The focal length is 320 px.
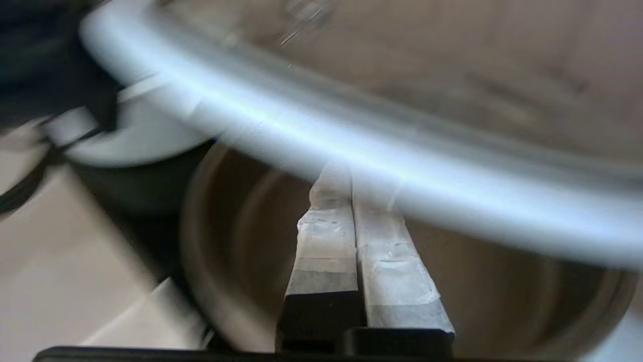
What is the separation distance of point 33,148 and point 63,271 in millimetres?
328

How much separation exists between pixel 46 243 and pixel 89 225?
1.97 inches

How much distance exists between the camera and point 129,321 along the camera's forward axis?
0.302 meters

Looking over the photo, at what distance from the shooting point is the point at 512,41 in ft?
1.184

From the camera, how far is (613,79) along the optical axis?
0.315 meters

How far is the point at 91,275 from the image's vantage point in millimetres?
346

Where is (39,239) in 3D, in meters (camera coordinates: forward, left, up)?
(0.394, 0.350, -0.072)

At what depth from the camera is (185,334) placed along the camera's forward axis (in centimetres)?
28.6

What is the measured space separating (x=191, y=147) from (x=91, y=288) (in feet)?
0.738

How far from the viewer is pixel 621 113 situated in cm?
32.6

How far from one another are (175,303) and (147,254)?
0.270 feet

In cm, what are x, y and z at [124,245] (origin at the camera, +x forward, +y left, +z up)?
(37.1, 22.9, -7.4)

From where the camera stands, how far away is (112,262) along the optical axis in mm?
355

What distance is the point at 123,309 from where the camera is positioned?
0.311 meters

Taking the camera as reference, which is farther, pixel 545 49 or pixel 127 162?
pixel 127 162

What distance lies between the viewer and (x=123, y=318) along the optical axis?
305mm

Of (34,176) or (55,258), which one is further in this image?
(34,176)

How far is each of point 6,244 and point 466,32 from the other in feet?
2.051

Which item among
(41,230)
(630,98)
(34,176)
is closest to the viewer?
(630,98)

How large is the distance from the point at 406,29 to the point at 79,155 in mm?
507

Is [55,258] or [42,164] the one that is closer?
[55,258]

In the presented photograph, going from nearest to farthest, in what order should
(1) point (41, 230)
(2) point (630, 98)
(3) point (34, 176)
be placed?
(2) point (630, 98), (1) point (41, 230), (3) point (34, 176)

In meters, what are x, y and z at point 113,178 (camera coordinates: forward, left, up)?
(0.472, 0.308, 0.005)
